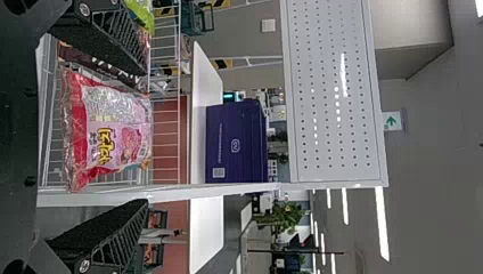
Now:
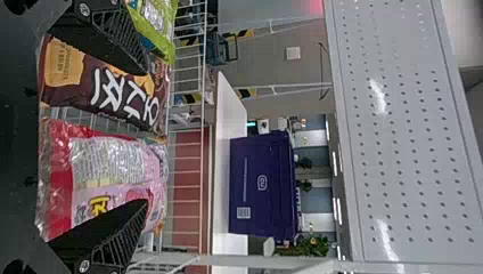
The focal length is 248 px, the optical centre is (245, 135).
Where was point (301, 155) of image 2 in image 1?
[278, 129]
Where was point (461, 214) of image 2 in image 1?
[365, 147]
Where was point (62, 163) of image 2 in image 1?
[78, 102]
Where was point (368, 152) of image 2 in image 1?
[306, 104]
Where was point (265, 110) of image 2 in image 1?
[241, 81]
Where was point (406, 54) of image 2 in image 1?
[338, 29]
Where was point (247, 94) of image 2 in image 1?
[223, 65]
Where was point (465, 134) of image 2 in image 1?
[373, 91]
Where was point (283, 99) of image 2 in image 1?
[257, 71]
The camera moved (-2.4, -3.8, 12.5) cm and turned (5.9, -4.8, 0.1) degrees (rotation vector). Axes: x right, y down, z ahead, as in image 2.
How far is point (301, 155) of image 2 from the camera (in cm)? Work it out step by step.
Match in image 1: (278, 129)
Lens distortion: small
Corrected for the turn = (278, 129) rotated by (-5.9, 4.8, -0.1) degrees = (300, 155)
Parallax in x = 300 − 301 = -1 px, too small to triangulate
Estimated depth ≈ 1140.5 cm
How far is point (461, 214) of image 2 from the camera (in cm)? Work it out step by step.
Match in image 1: (365, 147)
Lens distortion: small
Corrected for the turn = (365, 147) rotated by (-5.9, 4.8, -0.1) degrees = (393, 174)
Parallax in x = 393 − 461 = -68 px
Pixels from centre = 393 − 245 = 148 px
Depth = (focal length × move right − pixels from centre × move ahead) ÷ parallax = (248 × (-2.4) − 148 × 12.5) ÷ (-68) = (-595.2 − 1850) ÷ (-68) = -2445.2 ÷ (-68) = 36.0 cm
